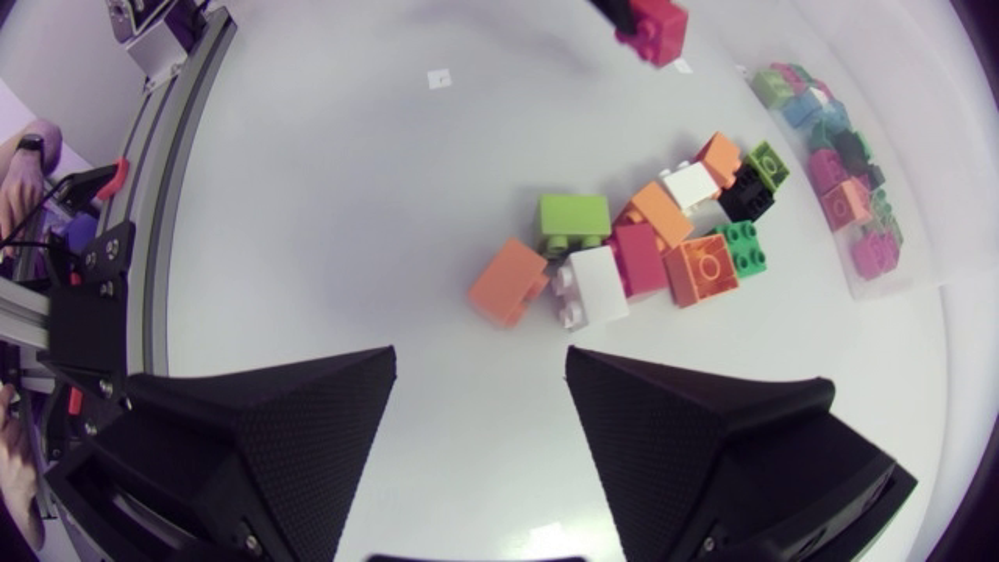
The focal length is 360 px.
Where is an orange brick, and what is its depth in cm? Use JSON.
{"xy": [511, 281], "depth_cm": 14.5}
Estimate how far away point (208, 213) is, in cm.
19.2
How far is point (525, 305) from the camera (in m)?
0.154
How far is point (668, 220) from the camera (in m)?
0.152
